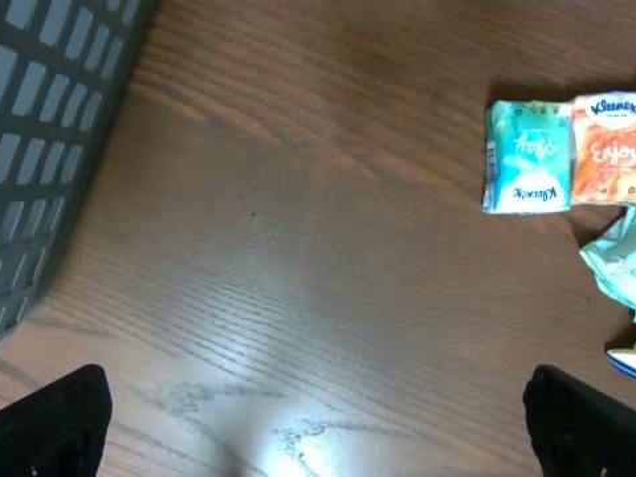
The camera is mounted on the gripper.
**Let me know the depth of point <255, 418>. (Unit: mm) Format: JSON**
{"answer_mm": 340}

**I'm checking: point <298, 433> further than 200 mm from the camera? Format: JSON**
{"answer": true}

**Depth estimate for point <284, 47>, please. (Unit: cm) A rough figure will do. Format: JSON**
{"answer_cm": 31}

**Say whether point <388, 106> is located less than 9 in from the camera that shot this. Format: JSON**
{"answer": false}

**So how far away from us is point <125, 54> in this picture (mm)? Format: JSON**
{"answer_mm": 289}

